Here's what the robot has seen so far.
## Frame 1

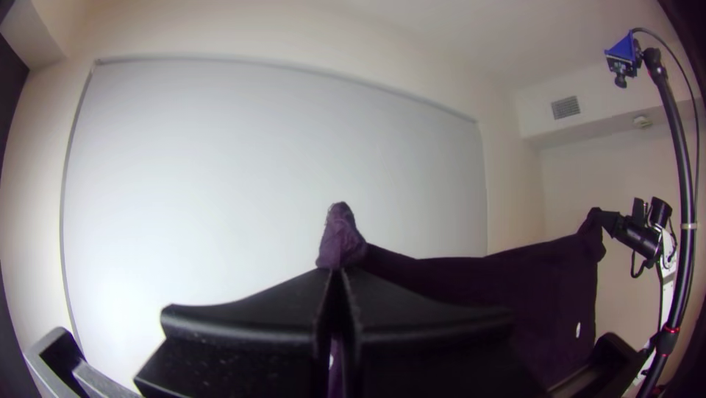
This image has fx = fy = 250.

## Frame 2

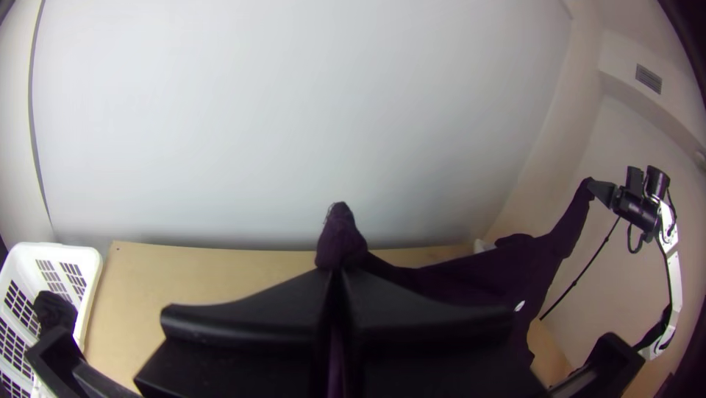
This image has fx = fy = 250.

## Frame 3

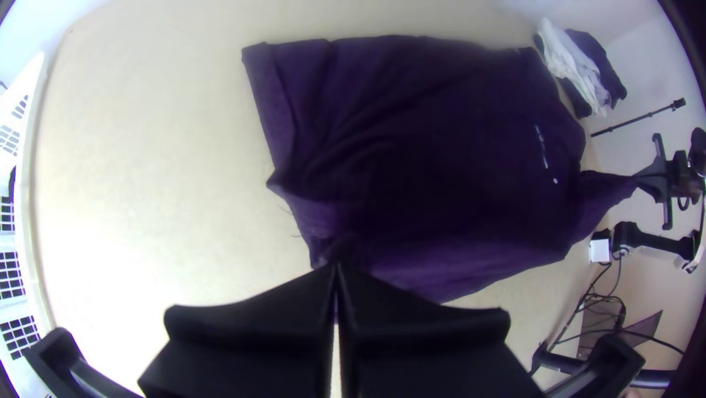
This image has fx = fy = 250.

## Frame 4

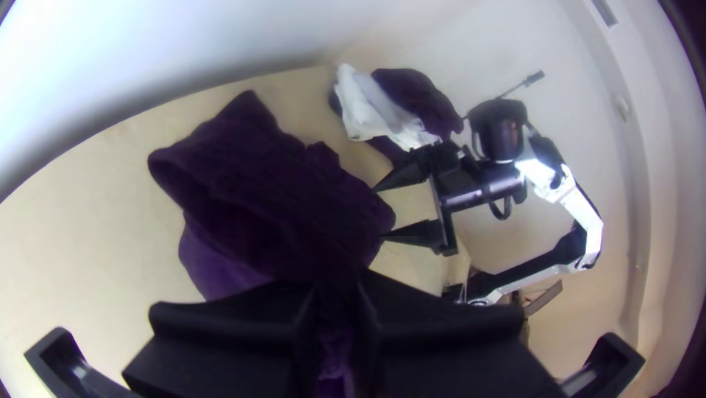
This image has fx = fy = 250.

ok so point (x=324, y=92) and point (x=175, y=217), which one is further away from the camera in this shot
Point (x=324, y=92)

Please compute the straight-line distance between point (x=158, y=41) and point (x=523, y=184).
~55.4 centimetres

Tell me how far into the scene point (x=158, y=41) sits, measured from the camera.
~25.8 centimetres

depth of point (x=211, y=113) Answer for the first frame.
~70.4 centimetres

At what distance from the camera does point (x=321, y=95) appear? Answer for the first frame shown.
~84.6 centimetres

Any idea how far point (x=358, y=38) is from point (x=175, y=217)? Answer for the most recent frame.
~91.0 centimetres

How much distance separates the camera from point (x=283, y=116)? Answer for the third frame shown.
~19.4 centimetres

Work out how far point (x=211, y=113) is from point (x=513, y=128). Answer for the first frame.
~172.8 centimetres

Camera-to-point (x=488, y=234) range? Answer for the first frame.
~113.3 centimetres

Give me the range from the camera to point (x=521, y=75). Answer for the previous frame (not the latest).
~29.4 centimetres

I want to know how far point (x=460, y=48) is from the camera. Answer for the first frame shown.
~108.3 centimetres

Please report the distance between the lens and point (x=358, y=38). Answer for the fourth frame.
~83.1 centimetres

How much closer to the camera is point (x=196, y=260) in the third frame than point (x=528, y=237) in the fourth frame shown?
152.7 centimetres

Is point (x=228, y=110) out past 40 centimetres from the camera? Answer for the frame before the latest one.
No

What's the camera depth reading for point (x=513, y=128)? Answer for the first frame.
~134.2 centimetres

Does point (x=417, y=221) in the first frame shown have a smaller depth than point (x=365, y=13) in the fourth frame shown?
No

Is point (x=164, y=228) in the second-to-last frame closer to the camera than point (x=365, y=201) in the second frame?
Yes

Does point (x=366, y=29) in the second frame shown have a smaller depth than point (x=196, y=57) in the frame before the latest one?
No

